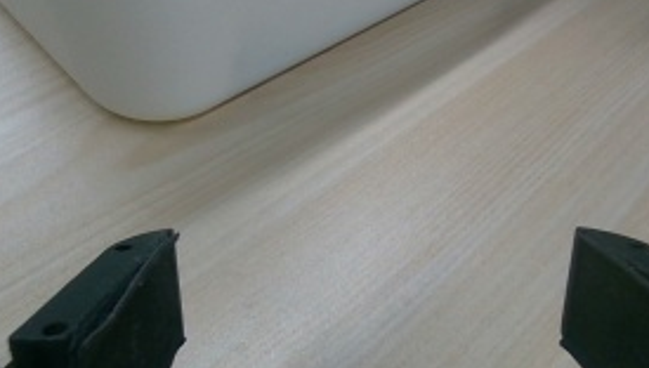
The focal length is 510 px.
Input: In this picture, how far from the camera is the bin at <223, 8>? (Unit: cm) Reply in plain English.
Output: The camera sees the bin at <223, 8> at a depth of 16.7 cm.
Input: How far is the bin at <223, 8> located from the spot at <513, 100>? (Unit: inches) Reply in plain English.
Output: The vector from the bin at <223, 8> to the spot at <513, 100> has a length of 5.0 in.
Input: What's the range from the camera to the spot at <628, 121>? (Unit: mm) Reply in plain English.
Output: The camera is separated from the spot at <628, 121> by 221 mm.
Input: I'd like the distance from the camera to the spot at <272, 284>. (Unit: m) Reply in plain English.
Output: The spot at <272, 284> lies at roughly 0.160 m from the camera.
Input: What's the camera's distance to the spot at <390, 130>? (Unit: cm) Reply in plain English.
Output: From the viewpoint of this photo, the spot at <390, 130> is 20.5 cm away.
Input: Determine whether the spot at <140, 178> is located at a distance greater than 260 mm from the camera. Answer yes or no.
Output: No
